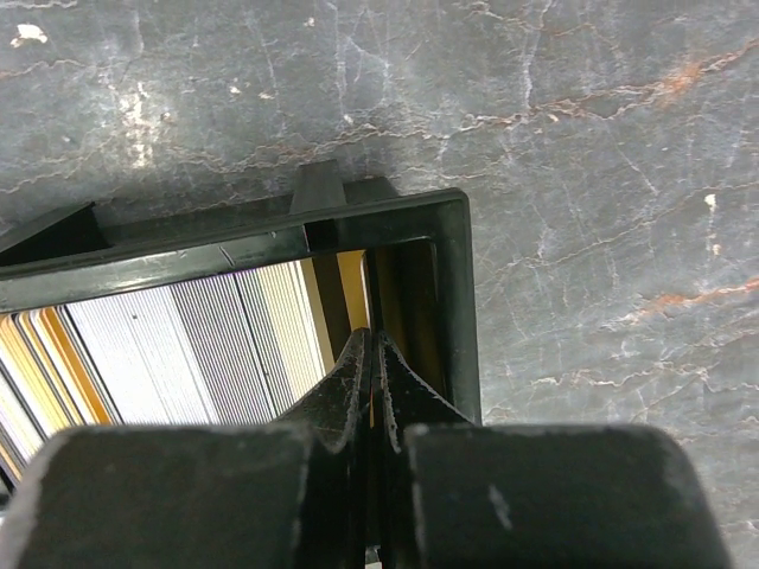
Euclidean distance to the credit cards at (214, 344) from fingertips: 5.0 centimetres
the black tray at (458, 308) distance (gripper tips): 3.9 centimetres
